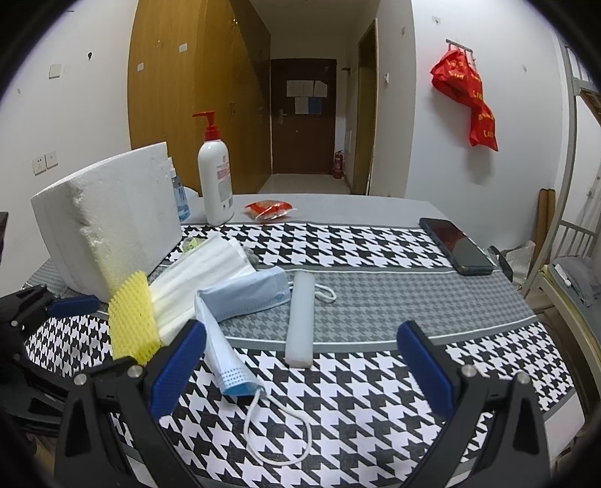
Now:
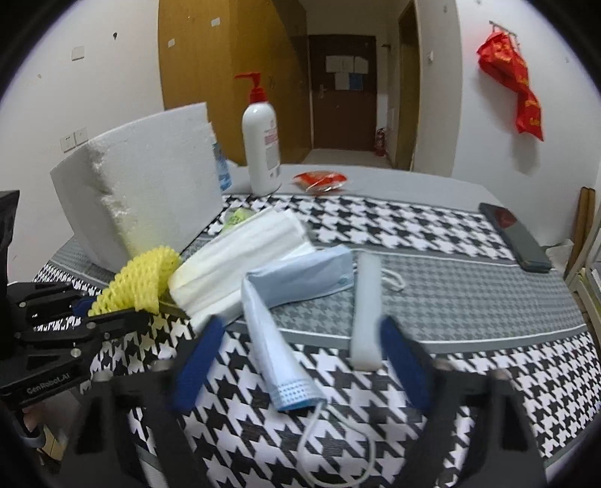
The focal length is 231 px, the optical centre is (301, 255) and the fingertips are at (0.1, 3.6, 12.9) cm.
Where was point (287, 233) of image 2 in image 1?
[231, 257]
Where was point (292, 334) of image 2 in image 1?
[238, 341]
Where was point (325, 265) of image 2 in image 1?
[263, 283]
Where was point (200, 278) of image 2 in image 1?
[162, 298]
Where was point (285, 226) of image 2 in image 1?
[229, 251]
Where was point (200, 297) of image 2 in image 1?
[163, 314]
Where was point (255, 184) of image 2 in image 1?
[209, 215]
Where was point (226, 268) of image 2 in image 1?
[183, 289]
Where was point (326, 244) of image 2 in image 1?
[269, 266]
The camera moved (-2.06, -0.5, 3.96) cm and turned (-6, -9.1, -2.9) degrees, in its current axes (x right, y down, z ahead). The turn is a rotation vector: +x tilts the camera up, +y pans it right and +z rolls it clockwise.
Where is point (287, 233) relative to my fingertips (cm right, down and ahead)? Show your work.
Match in image 1: (231, 257)
Lens distortion: too large to triangulate
Estimated depth: about 18.6 cm
Right of the camera = (x - centre x) * depth / focal length = (287 - 301) * 18.6 / 231 = -1.1 cm
Down from the camera = (y - centre y) * depth / focal length = (233 - 255) * 18.6 / 231 = -1.8 cm
Offset = (right, down, depth) - fingertips = (-1.1, -1.8, 18.6) - (0.1, 3.6, 12.9) = (-1.2, -5.4, 5.7) cm
Is that point where the fingertips would close? no
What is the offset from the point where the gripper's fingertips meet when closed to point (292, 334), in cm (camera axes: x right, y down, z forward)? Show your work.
Match in image 1: (238, 341)
Lens distortion: too large to triangulate
Estimated depth: about 16.2 cm
Right of the camera: about -0.6 cm
Down from the camera: about 5.8 cm
Offset = (right, down, depth) - fingertips = (-0.6, 5.8, 16.2) - (0.1, 3.6, 12.9) = (-0.7, 2.2, 3.3) cm
Is that point where the fingertips would close? no
